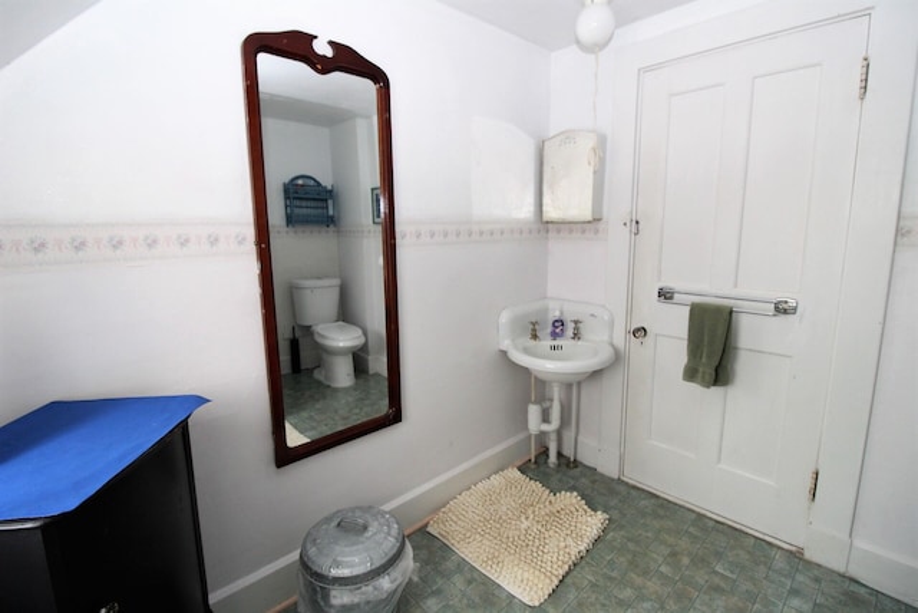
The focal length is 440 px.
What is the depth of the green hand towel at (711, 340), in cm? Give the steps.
Edges: (713, 303), (704, 388)
Real size ≈ 36.0 cm
Size in the image = √((713 − 704)² + (388 − 303)²) = 85 px
Depth = focal length × real size / size in the image = 440 × 36.0 / 85 = 186.4 cm
